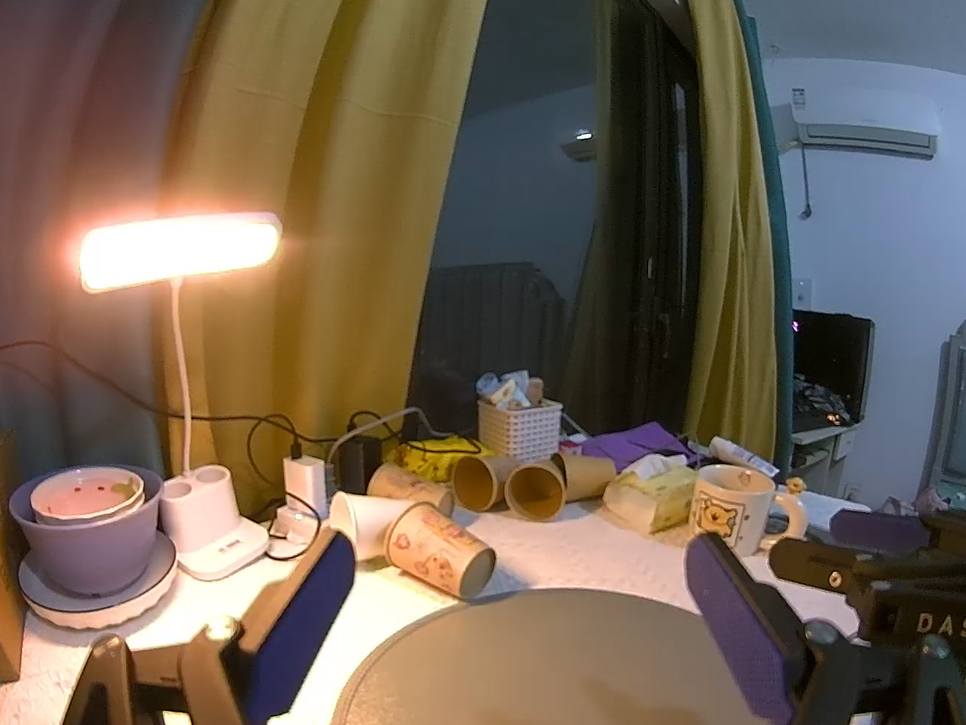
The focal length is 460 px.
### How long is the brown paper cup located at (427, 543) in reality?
That's around 9.9 cm.

